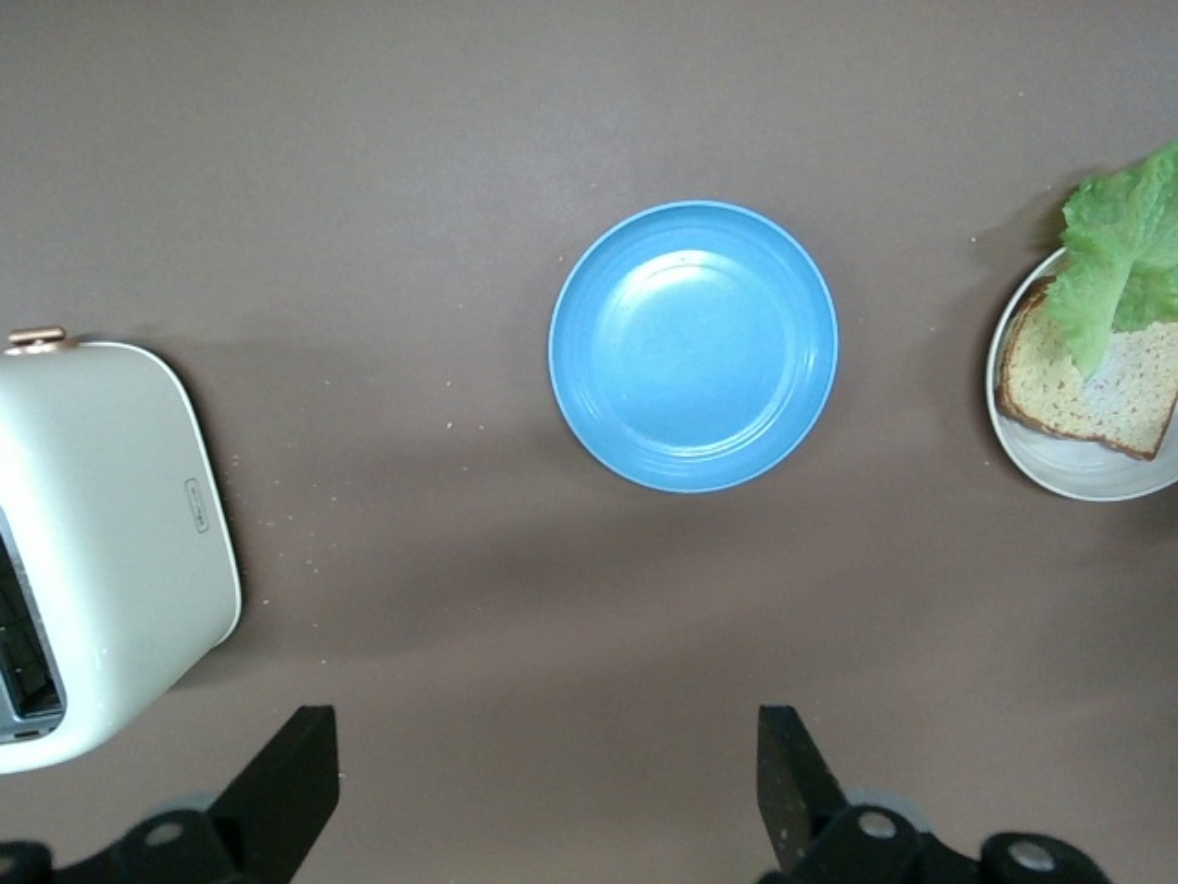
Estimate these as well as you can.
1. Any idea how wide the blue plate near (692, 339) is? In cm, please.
roughly 19.8 cm
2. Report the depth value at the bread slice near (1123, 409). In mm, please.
Depth: 508 mm.
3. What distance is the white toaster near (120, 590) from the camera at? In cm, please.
It's roughly 39.4 cm from the lens.
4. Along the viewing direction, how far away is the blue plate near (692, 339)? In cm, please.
Estimated at 50.2 cm.
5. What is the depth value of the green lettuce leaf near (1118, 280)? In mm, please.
About 465 mm from the camera.
